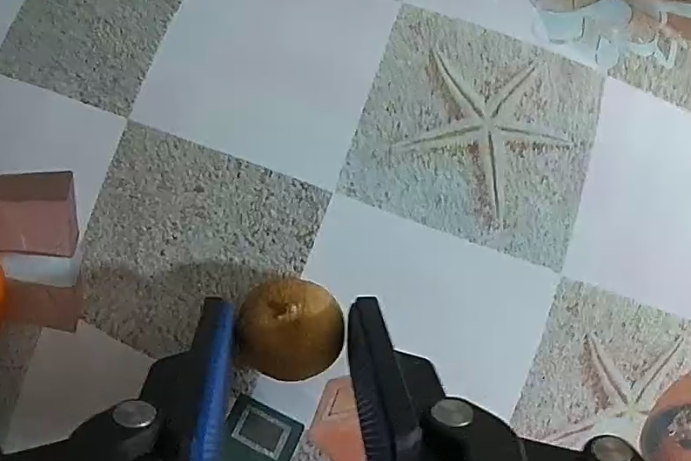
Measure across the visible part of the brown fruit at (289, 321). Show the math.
Actual span ~ 2.6 cm
Edge pixels: (287, 383), (292, 275)
Apparent span = sqrt((292 - 287)**2 + (383 - 275)**2) = 108 px
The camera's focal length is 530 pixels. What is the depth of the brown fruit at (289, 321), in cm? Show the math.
Depth = focal length * actual span / apparent span = 530 * 2.6 / 108 = 12.8 cm
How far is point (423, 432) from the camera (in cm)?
7.7
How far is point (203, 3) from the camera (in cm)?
16.8
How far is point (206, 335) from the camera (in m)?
0.11
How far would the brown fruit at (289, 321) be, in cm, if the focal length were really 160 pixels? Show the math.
Depth = focal length * actual span / apparent span = 160 * 2.6 / 108 = 3.9 cm
